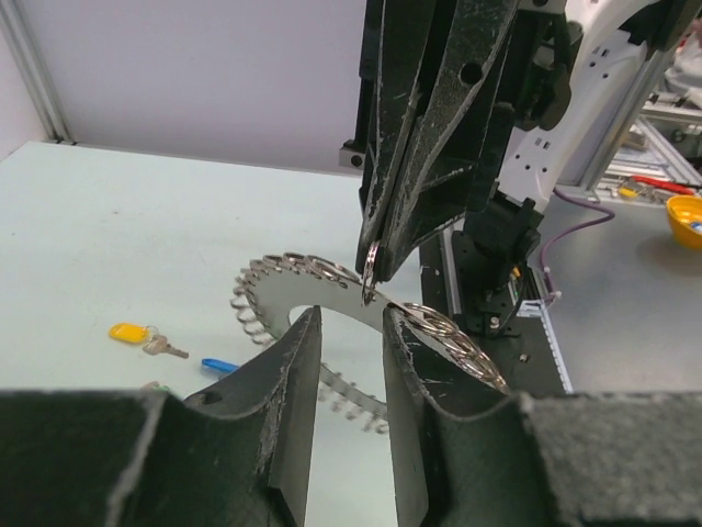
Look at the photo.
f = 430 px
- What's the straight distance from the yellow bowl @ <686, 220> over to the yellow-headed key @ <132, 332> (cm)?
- 87.5 centimeters
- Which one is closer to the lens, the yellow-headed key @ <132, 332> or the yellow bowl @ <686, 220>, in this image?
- The yellow-headed key
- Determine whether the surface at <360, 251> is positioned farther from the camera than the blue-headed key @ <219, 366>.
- No
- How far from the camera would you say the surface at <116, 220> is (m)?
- 0.631 meters
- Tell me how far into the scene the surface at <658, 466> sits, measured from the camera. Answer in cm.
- 3.1 centimeters
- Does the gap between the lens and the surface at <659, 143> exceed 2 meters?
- No
